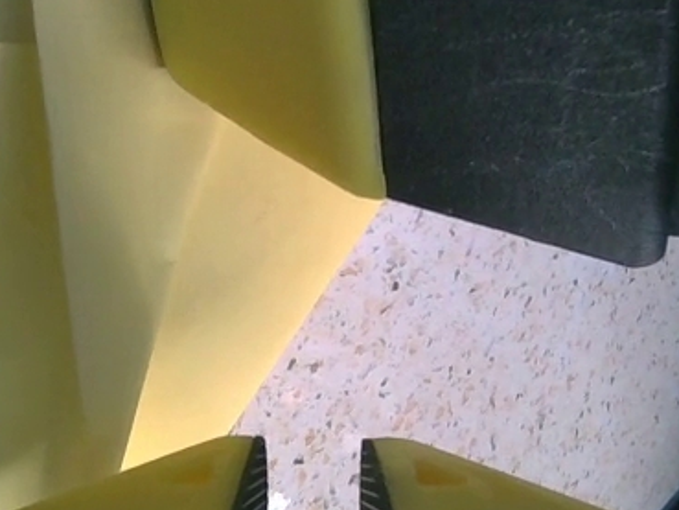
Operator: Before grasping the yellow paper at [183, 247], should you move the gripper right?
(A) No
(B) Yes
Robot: A
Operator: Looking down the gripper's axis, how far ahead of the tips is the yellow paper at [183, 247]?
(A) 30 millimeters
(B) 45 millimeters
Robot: A
